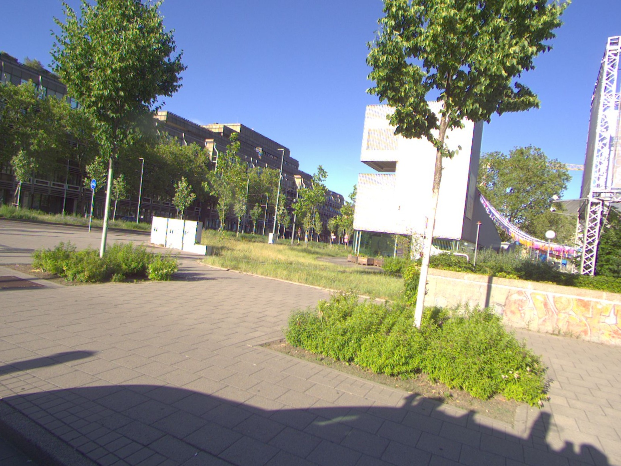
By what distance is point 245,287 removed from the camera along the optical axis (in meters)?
8.96

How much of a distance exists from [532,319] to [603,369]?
2.38m

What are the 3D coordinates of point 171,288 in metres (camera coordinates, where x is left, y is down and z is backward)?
(2.81, 1.08, -8.02)

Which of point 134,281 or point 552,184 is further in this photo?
point 552,184

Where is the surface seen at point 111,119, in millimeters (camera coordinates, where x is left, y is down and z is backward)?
(4368, -2377, -8803)

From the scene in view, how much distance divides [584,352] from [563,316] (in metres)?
1.27

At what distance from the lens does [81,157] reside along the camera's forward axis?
62265 mm

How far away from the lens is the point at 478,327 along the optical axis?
4.96 m

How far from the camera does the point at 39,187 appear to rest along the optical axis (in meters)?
63.3

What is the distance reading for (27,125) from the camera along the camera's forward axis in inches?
2214

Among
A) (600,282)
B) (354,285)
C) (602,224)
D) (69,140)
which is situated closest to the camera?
(354,285)

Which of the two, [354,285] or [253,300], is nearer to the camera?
[253,300]

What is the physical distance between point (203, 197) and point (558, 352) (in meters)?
78.1

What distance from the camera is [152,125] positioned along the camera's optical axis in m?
9.18

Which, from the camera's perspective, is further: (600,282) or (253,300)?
(600,282)

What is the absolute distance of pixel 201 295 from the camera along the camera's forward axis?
7.49 meters

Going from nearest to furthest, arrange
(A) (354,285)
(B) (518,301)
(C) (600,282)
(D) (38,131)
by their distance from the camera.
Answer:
(B) (518,301) < (A) (354,285) < (C) (600,282) < (D) (38,131)

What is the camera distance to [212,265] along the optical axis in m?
12.6

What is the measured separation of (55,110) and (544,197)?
235 feet

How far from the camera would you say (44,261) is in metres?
8.49

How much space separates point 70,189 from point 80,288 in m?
71.5

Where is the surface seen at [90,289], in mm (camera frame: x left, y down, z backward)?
(3927, 967, -7081)

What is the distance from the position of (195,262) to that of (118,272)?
17.5ft
